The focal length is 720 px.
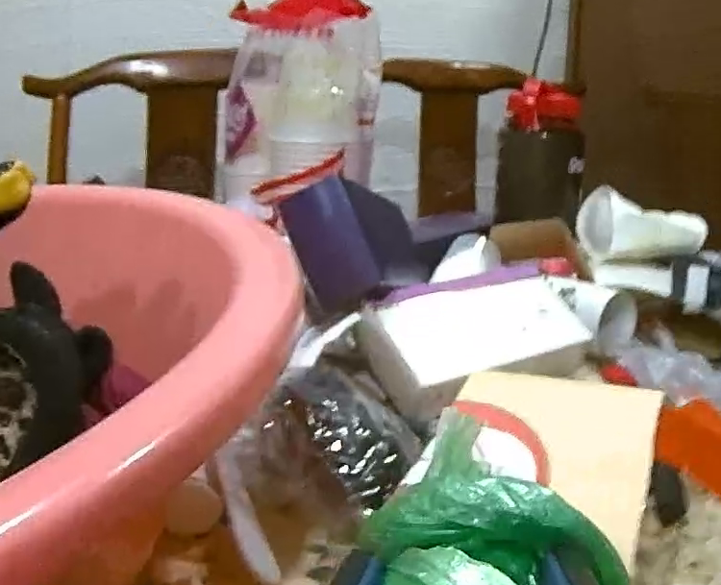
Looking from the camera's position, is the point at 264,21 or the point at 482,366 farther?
the point at 264,21

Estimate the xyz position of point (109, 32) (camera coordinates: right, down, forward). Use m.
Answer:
(-0.489, -0.506, 1.259)

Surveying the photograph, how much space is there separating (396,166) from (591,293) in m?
1.040

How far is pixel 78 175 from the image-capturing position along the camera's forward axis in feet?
4.311

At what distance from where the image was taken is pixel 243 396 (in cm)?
14.2

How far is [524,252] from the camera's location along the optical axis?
0.440 metres

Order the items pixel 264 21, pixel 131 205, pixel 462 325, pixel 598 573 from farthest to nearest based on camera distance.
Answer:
pixel 264 21 > pixel 462 325 > pixel 131 205 > pixel 598 573

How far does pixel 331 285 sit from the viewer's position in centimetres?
34.3

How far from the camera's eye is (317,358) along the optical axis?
32.2cm

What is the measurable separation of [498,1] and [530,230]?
1.117m

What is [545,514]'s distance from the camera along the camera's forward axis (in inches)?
5.31

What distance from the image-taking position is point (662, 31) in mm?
1104

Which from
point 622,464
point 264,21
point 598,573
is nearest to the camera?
point 598,573

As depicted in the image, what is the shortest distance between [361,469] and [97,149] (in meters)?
1.233

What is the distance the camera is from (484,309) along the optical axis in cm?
35.6

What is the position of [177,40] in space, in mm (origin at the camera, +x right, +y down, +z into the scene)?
(-355, -482, 1282)

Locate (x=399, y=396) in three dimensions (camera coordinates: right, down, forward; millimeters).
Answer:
(18, 47, 325)

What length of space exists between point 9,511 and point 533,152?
466 mm

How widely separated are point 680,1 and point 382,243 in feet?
3.175

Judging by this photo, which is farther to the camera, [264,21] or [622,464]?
[264,21]

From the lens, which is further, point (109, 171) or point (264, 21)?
point (109, 171)

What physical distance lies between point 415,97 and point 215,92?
1.601 ft

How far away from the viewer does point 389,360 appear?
0.331 m
